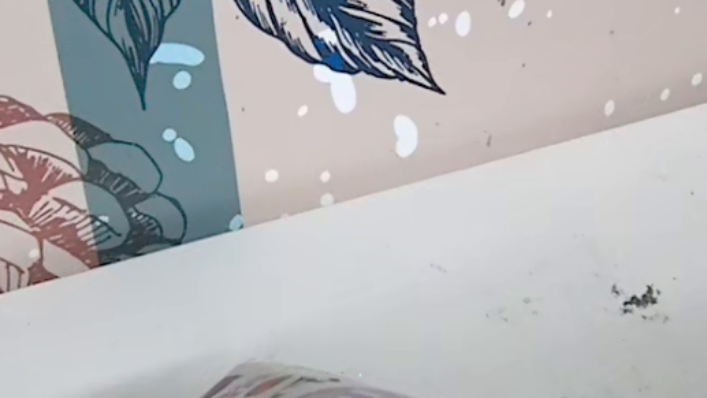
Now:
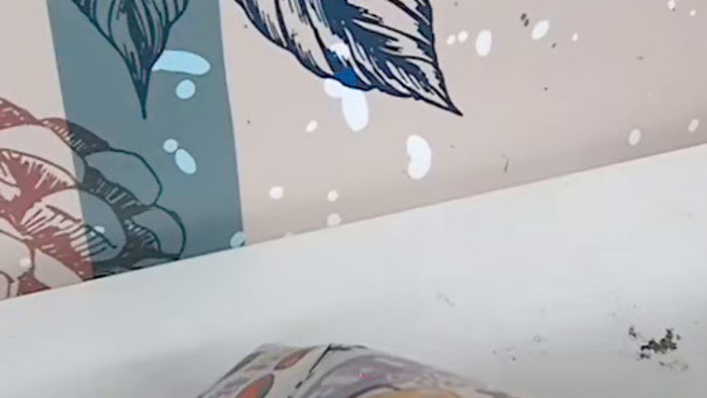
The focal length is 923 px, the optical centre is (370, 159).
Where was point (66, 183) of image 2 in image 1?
[71, 176]
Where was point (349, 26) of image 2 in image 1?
[335, 13]
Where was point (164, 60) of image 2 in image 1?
[161, 53]
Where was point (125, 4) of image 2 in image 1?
[121, 1]
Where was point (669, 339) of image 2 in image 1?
[650, 294]
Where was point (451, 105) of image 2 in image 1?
[435, 85]
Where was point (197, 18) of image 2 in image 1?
[191, 11]
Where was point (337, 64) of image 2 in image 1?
[324, 50]
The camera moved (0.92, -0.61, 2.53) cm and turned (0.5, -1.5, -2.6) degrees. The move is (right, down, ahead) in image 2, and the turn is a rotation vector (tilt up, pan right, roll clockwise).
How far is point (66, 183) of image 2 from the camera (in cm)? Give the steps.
In image 1: (71, 176)
Lens distortion: small
Corrected for the turn = (71, 176) rotated by (-0.5, 1.5, 2.6) degrees = (97, 171)
Parallax in x = 97 - 66 = 31 px
Pixels from centre = 97 - 370 = -273 px
Depth = (focal length * move right - pixels from centre * move ahead) / parallax = (923 * 0.92 - (-273) * 2.53) / 31 = (849.16 - (-690.69)) / 31 = 1539.85 / 31 = 49.7 cm
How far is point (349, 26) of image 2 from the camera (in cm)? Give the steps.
In image 1: (335, 13)
Lens distortion: small, but non-square pixels can throw off triangulation
Estimated depth ≈ 51.0 cm
